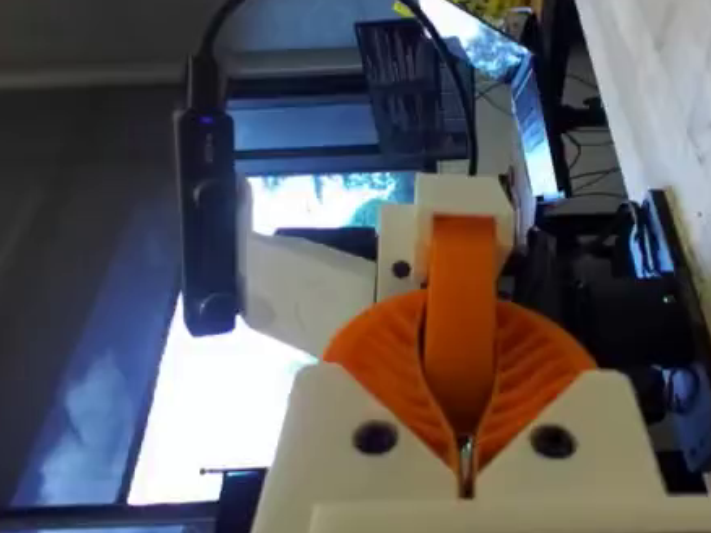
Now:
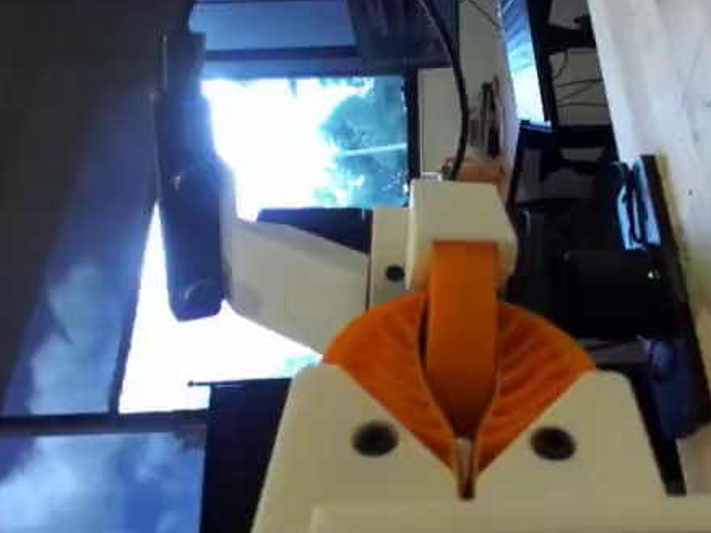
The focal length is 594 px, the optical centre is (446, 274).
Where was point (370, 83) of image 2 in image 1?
[393, 186]
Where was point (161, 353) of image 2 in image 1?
[174, 437]
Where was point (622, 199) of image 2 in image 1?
[634, 237]
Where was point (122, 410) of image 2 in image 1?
[132, 501]
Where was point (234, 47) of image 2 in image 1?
[263, 147]
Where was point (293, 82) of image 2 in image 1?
[318, 181]
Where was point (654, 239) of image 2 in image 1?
[668, 267]
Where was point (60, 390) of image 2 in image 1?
[72, 480]
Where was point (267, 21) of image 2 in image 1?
[295, 123]
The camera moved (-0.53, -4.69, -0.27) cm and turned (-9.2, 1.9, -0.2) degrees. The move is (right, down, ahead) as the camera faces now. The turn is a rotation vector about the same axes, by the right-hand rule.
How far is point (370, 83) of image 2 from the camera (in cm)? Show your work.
In image 1: (393, 186)
Lens distortion: small
Corrected for the turn = (393, 186) rotated by (9.2, -1.9, 0.2) degrees = (371, 85)
Shift in y = 85 − 83 = 2 px, too small to triangulate
Depth ≈ 368.7 cm
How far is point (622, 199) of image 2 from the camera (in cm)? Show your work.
In image 1: (634, 237)
Lens distortion: small
Corrected for the turn = (634, 237) rotated by (9.2, -1.9, 0.2) degrees = (617, 141)
Shift in y = 141 − 199 = -58 px
Pixels from centre = 141 − 274 = -133 px
Depth = (focal length × move down − pixels from centre × move ahead) ÷ shift = (594 × (-4.69) − (-133) × (-0.27)) ÷ (-58) = (-2785.86 − 35.91) ÷ (-58) = -2821.77 ÷ (-58) = 48.7 cm
